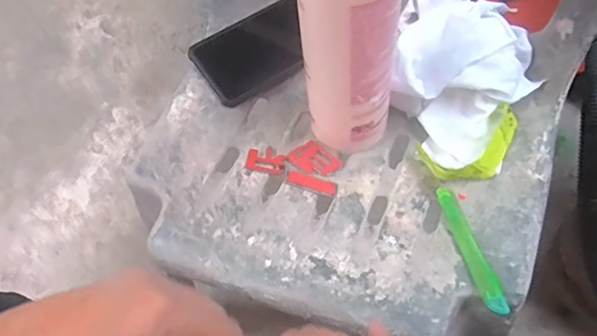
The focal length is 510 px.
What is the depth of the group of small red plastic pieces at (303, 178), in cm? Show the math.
Edges: (246, 155), (336, 186)
True span ~ 9.6 cm
Span in pixels = sqrt((336 - 246)**2 + (186 - 155)**2) = 95 px
Distance = focal length * true span / span in pixels = 510 * 9.6 / 95 = 51.5 cm
